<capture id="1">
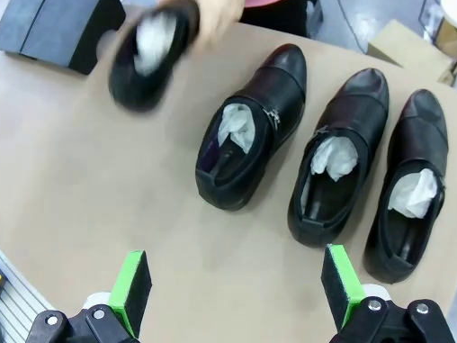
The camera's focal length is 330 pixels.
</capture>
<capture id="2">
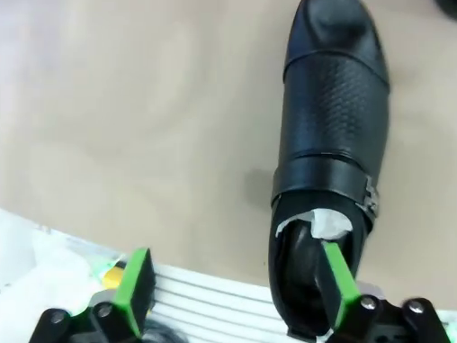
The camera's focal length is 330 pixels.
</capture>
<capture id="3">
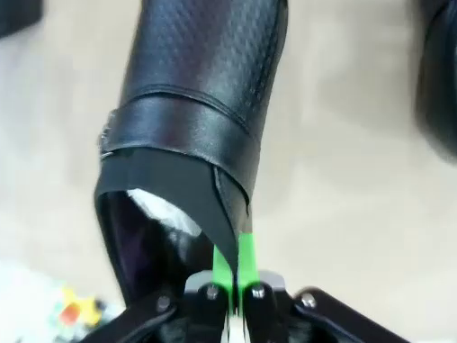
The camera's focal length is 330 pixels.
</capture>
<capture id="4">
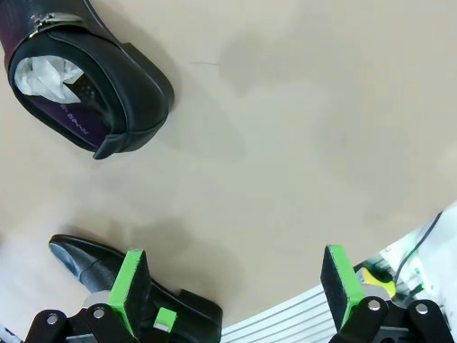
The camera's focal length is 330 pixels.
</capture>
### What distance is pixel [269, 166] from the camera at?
12.8 inches.

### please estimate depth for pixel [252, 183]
13.4 inches.

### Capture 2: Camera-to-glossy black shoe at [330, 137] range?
8.1 inches.

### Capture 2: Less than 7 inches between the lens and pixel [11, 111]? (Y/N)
N.

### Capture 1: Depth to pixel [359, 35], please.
60.9 inches.

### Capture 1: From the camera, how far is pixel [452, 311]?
39.5 inches.

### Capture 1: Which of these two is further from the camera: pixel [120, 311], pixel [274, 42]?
Pixel [274, 42].

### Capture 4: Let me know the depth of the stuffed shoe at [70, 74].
9.3 inches.

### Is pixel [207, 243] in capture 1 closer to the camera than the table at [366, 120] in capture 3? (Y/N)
N.

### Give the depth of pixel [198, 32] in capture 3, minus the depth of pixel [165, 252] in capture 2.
-9.0 inches.

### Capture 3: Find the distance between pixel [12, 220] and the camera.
16.5 inches.

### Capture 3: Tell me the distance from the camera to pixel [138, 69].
5.0 inches.

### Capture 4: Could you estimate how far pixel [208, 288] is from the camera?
17.2 inches.

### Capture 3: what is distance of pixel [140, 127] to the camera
4.5 inches.

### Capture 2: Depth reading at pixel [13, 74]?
14.6 inches.

